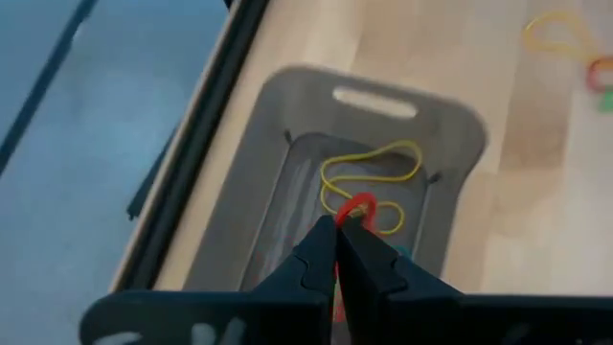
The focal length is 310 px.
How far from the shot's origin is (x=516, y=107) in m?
0.259

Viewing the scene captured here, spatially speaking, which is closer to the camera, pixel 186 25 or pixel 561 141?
pixel 561 141

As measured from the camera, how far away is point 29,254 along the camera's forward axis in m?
1.032

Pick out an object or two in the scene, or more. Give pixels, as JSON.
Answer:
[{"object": "red rubber band", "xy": [355, 203]}, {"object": "strand", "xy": [338, 312]}]

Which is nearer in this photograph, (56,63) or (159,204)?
(159,204)

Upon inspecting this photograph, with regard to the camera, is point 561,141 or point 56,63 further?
point 56,63

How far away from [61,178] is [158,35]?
639mm

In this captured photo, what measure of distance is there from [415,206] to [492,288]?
80 millimetres

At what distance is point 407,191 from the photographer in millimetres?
247

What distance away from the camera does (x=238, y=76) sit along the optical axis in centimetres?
29.4

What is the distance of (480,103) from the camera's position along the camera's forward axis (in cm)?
26.3

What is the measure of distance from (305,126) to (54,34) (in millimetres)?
1587

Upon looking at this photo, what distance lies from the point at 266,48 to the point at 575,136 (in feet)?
0.908

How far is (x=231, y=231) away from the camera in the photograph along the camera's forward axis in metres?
0.233

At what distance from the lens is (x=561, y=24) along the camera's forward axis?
10.80 inches

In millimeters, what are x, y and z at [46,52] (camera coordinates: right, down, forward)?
(-1085, -510, 1267)

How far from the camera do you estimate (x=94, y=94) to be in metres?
1.167

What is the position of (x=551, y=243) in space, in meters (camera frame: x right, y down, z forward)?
(0.181, 0.051, 0.229)
